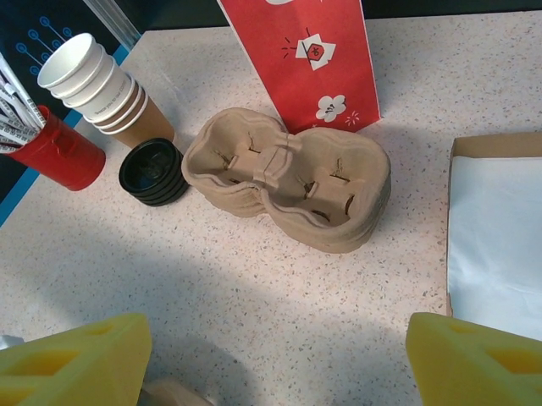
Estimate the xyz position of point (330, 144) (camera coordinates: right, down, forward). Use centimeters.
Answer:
(5.5, -5.9, 31.4)

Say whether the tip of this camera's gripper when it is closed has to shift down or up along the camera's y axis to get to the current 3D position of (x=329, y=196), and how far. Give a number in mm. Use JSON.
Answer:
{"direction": "up", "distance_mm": 44}

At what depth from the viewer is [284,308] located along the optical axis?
0.348 m

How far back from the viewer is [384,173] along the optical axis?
27.8 centimetres

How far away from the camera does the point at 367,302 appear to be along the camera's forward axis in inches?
12.60

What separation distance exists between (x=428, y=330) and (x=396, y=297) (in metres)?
0.252

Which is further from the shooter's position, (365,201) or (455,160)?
(455,160)

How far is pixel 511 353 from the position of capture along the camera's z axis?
69mm

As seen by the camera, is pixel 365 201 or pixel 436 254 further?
pixel 436 254

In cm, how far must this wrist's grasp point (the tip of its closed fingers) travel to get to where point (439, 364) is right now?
4.1

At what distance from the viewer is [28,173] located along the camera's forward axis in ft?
2.249

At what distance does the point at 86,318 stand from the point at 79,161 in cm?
25.4

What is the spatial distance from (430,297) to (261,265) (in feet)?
0.581

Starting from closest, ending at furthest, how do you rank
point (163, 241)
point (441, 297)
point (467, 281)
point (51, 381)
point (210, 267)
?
point (51, 381) < point (467, 281) < point (441, 297) < point (210, 267) < point (163, 241)

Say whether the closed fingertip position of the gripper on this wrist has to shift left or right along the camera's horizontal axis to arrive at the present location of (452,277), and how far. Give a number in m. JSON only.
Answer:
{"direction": "right", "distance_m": 0.150}

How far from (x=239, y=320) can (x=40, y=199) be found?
1.595ft

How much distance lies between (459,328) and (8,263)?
68.8 cm

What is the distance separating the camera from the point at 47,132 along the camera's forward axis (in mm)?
489

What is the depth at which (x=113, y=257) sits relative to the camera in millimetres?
471

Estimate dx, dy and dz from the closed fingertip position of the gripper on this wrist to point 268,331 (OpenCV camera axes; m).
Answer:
(-0.006, 0.095, 0.250)

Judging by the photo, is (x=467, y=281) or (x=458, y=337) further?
(x=467, y=281)

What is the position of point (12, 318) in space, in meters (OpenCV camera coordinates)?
(-0.388, 0.168, 0.490)

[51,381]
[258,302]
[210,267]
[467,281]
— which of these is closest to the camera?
[51,381]

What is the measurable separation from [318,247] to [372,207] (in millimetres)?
64

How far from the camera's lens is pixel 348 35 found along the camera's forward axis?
310 mm

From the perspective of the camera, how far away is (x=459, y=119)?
37.3 centimetres

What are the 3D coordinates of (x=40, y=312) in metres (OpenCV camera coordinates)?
(-0.336, 0.154, 0.474)
